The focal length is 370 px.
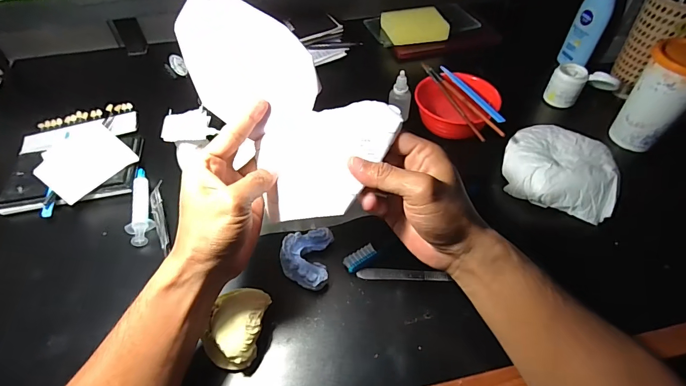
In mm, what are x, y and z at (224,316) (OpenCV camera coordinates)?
(-102, 106, 318)

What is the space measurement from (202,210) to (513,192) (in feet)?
1.155

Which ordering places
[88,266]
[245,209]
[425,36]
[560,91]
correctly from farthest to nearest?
[425,36], [560,91], [88,266], [245,209]

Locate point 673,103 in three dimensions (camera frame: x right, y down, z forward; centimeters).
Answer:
(38.0, -10.3, 42.5)

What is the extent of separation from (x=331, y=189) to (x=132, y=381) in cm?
19.8

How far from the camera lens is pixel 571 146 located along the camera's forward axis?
1.483 ft

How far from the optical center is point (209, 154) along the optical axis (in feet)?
1.019

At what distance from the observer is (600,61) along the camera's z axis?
0.620m

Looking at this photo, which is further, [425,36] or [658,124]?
[425,36]

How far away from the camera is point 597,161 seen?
43.4 centimetres

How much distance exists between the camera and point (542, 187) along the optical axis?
41.9cm

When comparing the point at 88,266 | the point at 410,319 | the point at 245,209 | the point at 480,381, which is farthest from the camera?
the point at 88,266

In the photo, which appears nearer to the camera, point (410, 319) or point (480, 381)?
point (480, 381)

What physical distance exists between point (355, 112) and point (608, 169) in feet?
1.023

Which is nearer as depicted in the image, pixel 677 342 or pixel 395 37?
pixel 677 342

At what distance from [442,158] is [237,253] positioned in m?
0.188

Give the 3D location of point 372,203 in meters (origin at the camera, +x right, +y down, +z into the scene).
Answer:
(0.024, 0.009, 0.304)

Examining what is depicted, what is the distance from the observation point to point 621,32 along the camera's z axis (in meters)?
0.569

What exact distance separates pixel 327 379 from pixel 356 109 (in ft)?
0.788

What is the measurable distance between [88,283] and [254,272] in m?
0.174

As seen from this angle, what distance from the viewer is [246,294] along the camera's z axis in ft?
1.119

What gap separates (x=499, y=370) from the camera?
0.320 meters

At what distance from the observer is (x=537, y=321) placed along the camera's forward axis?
0.914ft
